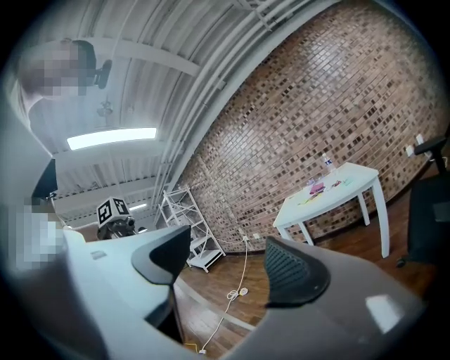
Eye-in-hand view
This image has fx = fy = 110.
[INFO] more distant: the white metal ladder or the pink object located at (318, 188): white metal ladder
